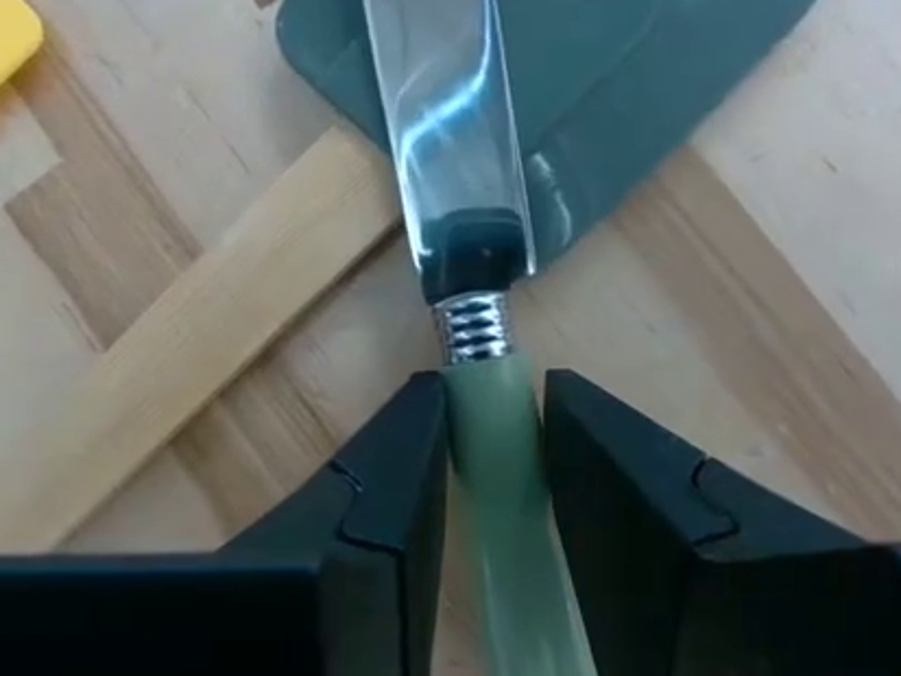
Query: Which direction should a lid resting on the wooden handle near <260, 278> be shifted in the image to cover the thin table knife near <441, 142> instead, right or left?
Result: Right
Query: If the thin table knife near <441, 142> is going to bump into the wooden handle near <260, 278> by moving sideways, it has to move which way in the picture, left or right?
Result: Left
